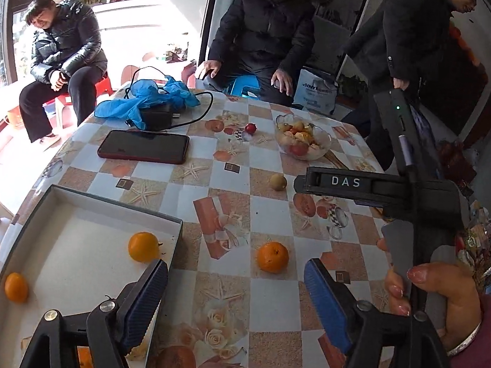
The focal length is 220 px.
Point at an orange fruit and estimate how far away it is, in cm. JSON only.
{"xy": [272, 256], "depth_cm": 23.9}
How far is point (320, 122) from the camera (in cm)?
56.9
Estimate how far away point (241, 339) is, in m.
0.199
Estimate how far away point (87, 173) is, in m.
0.292
